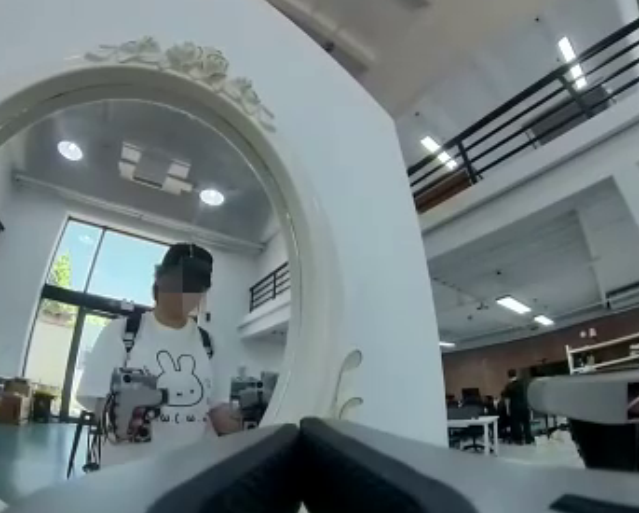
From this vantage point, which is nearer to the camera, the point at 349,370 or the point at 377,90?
the point at 349,370

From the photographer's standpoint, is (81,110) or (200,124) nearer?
(81,110)

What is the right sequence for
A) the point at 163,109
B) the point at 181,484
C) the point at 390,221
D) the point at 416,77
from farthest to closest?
the point at 416,77
the point at 390,221
the point at 163,109
the point at 181,484

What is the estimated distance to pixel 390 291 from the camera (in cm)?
55.1

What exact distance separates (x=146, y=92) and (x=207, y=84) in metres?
0.10

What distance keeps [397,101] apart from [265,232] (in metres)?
4.61

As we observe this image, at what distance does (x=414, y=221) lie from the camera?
765mm

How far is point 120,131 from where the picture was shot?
34.4 cm

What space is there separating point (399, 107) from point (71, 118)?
183.66 inches

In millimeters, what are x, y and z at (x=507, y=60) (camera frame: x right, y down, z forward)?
(2463, -2581, 2944)

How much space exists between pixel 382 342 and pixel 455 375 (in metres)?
6.64

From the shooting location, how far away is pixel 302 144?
1.783 feet

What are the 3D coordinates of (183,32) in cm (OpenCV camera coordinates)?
(-26.0, -45.1, 44.6)

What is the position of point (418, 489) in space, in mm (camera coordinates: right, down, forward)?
(25, 56, 54)

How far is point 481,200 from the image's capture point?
7.776 ft

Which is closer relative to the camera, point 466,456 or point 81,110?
point 466,456

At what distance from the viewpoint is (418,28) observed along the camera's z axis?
3.48 metres

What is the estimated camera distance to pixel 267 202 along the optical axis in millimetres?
424

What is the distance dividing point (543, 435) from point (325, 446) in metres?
7.77

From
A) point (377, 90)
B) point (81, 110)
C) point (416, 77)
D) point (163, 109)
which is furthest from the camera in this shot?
point (377, 90)

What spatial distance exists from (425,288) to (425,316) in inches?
2.99

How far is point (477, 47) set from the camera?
307.7 cm

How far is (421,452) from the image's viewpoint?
0.240ft
